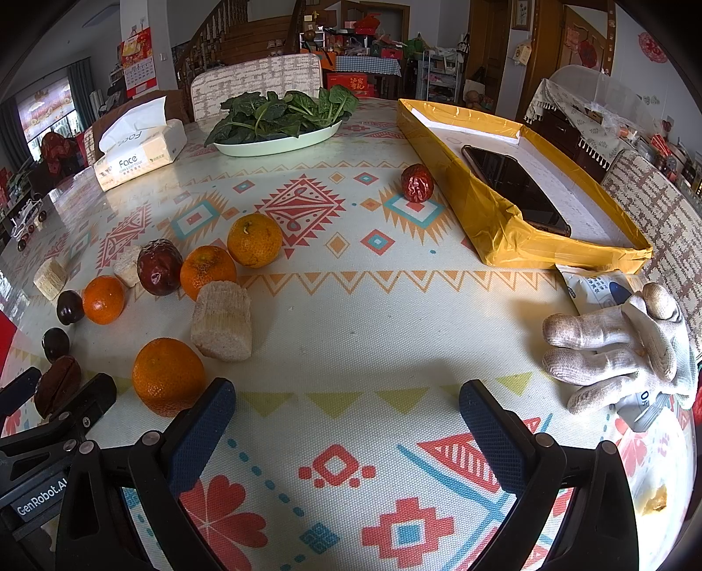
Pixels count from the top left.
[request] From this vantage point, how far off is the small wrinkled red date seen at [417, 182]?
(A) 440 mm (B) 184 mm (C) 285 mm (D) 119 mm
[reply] B
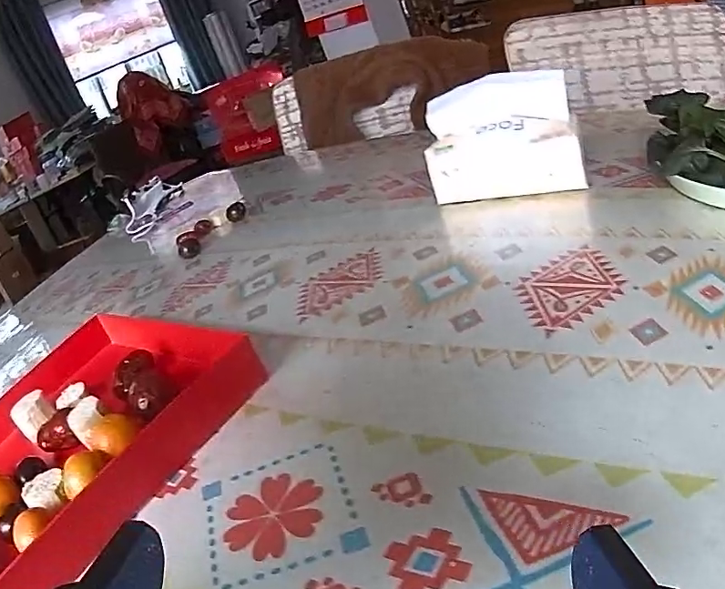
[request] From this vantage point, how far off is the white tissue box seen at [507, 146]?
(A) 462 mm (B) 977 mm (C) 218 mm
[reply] A
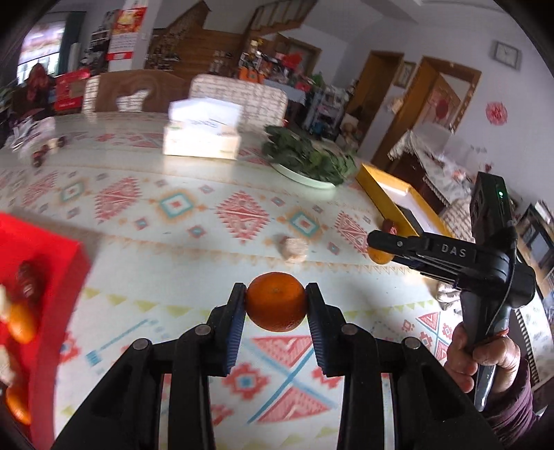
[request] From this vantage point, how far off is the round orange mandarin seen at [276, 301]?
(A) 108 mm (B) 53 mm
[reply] A
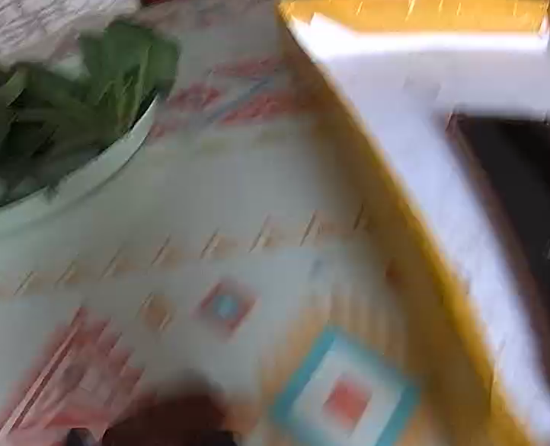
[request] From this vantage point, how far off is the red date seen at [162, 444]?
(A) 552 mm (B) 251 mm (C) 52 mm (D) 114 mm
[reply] D
